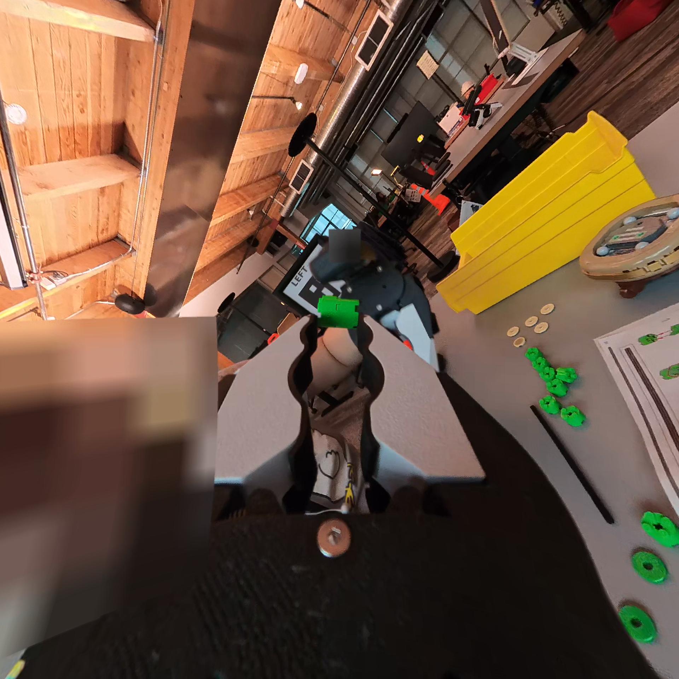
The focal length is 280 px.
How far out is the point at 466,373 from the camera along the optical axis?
456 mm

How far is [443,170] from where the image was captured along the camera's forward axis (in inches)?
66.33

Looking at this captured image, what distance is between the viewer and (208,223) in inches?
132.44

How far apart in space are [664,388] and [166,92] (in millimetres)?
3740

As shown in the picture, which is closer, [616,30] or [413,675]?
[413,675]

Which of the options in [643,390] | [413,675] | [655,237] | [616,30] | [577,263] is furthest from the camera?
[616,30]

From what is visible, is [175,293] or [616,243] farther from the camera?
[175,293]

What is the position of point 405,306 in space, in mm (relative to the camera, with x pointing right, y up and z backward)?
(68, 34, -294)

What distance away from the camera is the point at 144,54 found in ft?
8.009

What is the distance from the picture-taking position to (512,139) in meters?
1.350

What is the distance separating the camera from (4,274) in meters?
2.408

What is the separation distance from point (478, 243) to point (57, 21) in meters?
2.881

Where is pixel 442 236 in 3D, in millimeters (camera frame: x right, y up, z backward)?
(1436, 1436, -3968)

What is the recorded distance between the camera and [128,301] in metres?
4.256

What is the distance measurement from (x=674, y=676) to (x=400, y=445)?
0.235 metres

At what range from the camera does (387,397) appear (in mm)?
85

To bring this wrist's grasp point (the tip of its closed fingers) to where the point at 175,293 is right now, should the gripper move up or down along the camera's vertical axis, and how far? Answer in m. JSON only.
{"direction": "up", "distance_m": 0.685}

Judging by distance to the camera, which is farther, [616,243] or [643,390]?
[616,243]

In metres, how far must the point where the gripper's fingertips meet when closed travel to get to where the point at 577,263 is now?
0.437

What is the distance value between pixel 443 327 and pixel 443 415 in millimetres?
579

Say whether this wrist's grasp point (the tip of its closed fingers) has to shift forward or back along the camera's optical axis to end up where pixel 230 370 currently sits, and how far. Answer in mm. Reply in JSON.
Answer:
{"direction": "forward", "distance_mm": 268}

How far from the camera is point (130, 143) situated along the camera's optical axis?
9.756ft

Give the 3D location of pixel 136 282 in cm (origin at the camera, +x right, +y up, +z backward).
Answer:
(-309.6, 86.6, -434.8)

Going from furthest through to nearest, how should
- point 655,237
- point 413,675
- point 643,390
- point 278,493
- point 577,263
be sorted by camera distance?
1. point 577,263
2. point 655,237
3. point 643,390
4. point 278,493
5. point 413,675

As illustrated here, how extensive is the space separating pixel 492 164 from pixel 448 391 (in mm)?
2003

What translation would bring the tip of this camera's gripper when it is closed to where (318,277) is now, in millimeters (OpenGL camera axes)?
(-17, 41, -95)
